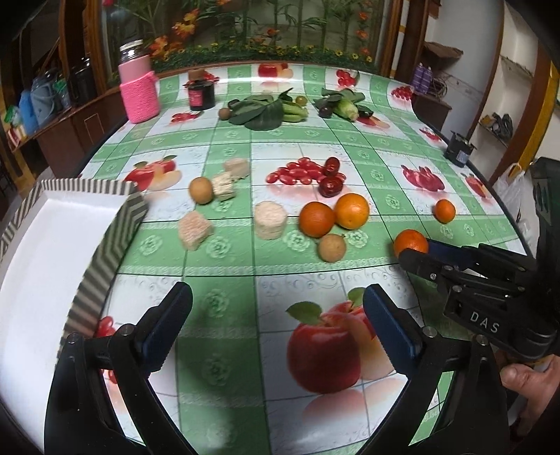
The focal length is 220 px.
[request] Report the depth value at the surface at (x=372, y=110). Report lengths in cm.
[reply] ~45.6 centimeters.
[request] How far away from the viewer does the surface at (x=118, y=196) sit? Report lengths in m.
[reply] ~0.181 meters.
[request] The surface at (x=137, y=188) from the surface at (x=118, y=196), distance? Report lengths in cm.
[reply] ~3.3 centimeters.
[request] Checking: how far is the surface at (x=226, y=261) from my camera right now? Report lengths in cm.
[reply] ~17.2 centimeters.
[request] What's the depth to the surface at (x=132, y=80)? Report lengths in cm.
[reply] ~27.7 centimeters.
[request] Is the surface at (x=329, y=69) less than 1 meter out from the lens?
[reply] Yes.
